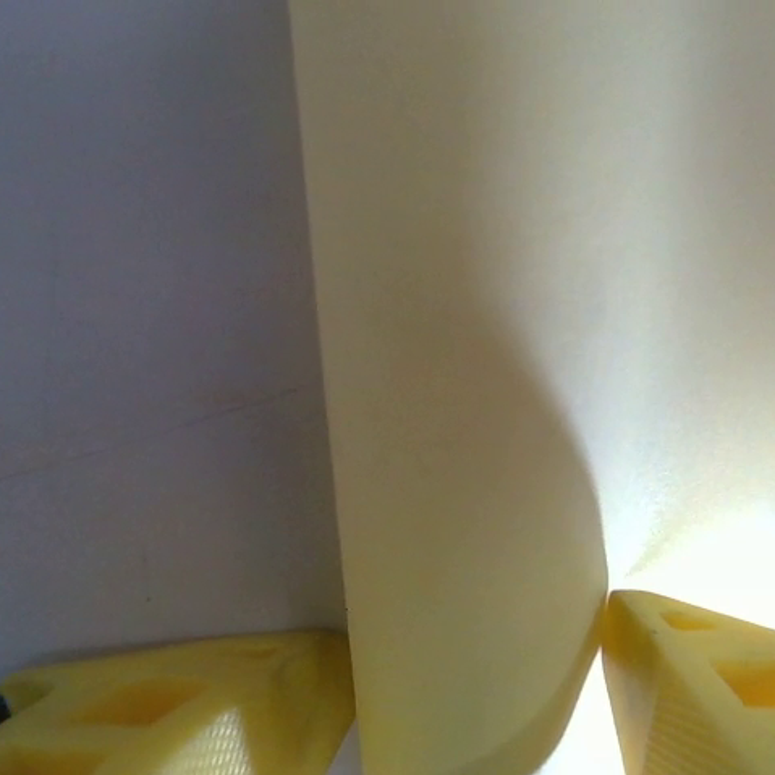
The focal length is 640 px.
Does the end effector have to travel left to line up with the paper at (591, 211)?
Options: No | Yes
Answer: No
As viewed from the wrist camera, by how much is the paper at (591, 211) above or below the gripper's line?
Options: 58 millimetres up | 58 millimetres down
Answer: 58 millimetres up
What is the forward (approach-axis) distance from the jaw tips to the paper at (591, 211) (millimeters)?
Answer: 6 millimetres
